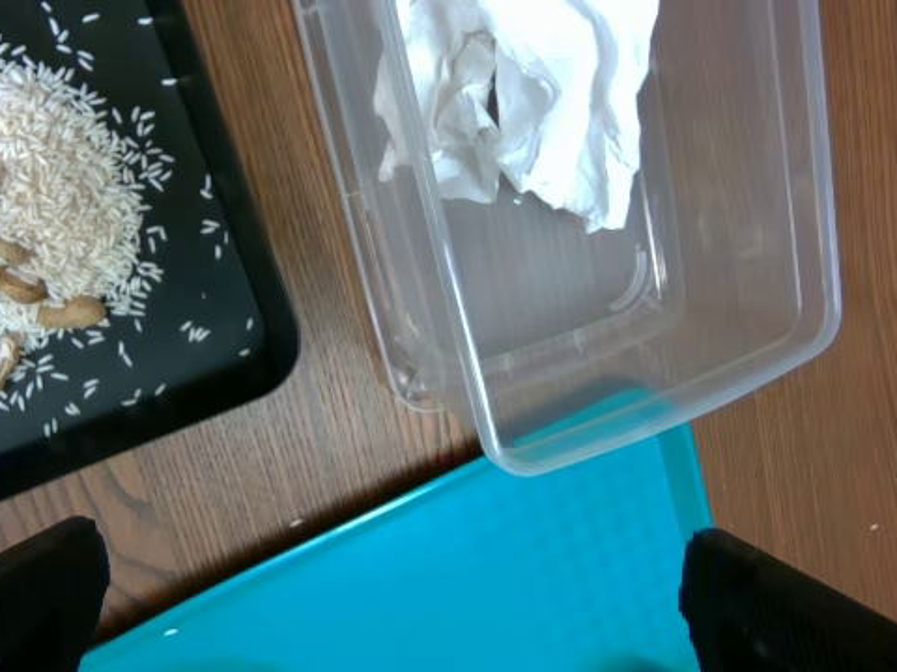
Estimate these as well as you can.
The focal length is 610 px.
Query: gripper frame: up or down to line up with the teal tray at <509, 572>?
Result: Down.
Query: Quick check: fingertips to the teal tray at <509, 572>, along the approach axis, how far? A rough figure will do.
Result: Approximately 19cm.
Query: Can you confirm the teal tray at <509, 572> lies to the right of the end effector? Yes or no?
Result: Yes.
